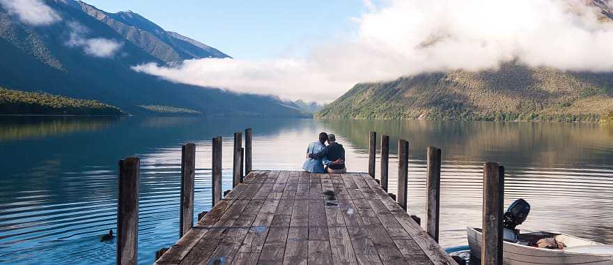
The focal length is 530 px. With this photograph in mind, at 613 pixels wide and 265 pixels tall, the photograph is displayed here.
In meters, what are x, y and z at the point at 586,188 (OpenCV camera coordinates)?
(13.80, 2.76, 26.33)

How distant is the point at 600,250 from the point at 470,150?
4012cm

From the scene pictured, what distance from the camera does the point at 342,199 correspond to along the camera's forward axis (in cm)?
1320

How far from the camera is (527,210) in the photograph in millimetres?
12266

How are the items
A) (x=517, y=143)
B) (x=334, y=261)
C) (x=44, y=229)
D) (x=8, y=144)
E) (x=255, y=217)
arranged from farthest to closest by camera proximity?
(x=517, y=143), (x=8, y=144), (x=44, y=229), (x=255, y=217), (x=334, y=261)

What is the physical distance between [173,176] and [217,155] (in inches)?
586

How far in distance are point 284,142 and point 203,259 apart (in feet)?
174

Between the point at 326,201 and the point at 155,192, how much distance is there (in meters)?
12.0

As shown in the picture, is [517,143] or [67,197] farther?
[517,143]

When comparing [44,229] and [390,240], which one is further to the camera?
[44,229]

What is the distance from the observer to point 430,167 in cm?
1094

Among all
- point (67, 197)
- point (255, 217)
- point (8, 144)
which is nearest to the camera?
point (255, 217)

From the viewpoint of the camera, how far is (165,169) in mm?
31047

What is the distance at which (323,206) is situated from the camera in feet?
39.7

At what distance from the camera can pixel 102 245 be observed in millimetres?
13914

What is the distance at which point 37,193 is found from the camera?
72.3ft

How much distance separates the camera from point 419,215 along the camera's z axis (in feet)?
62.8

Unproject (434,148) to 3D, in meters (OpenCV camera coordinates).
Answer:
(2.66, 0.34, 11.13)

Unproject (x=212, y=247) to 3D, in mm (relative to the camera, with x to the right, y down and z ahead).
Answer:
(-1462, 1785, 8281)

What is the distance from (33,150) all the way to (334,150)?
32.9m

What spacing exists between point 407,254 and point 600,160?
3930 cm

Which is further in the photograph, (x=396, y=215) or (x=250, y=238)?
(x=396, y=215)

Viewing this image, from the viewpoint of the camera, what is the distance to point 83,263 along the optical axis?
1248 centimetres
